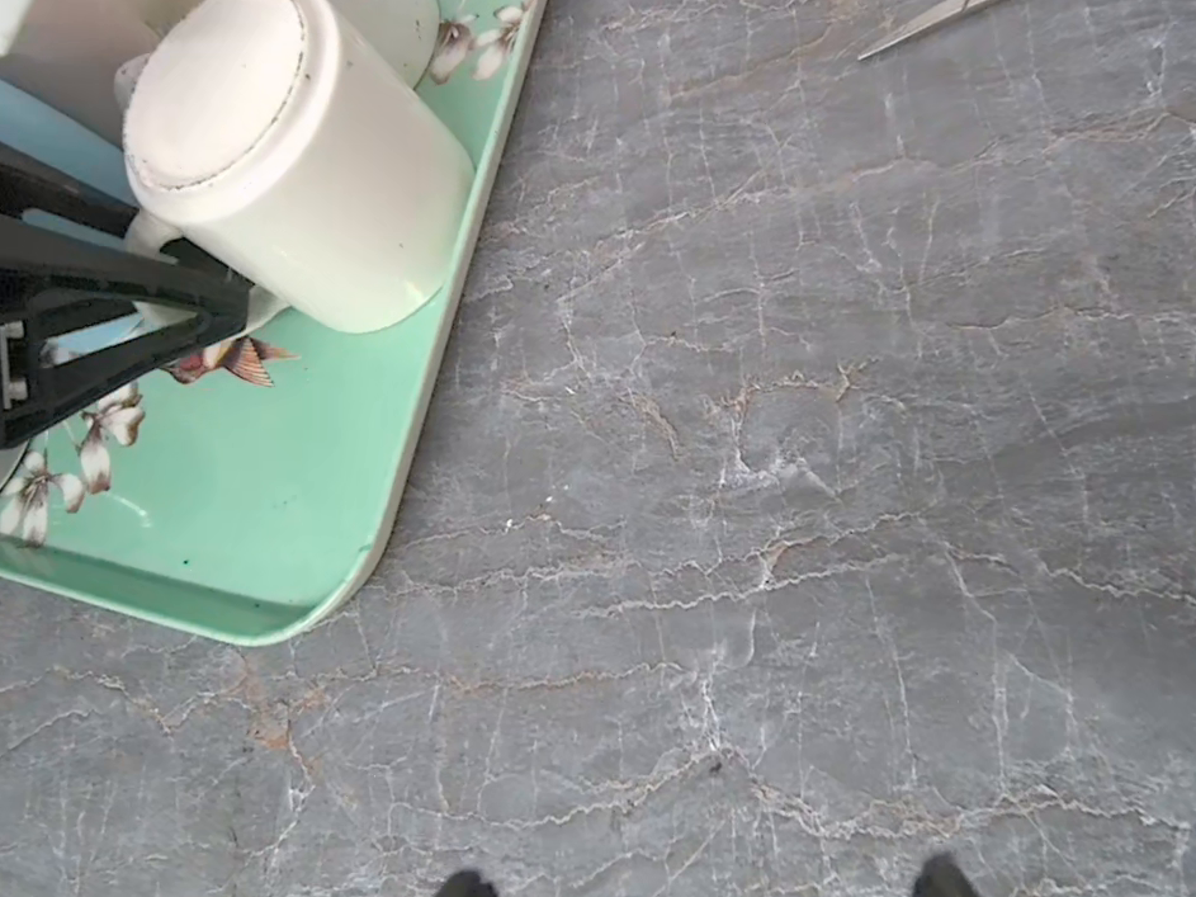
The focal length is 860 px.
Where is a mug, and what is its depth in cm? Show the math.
Position in the image: (291, 160)
Edges: (250, 278), (353, 30)
Span in the image = √((353 − 250)² + (278 − 30)²) = 269 px
True span ≈ 8.0 cm
Distance = focal length × true span / span in the image = 860 × 8.0 / 269 = 25.6 cm
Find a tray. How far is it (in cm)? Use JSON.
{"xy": [198, 509], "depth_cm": 32.5}
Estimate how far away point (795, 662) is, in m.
0.239
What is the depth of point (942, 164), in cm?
26.9
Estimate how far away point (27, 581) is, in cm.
32.2
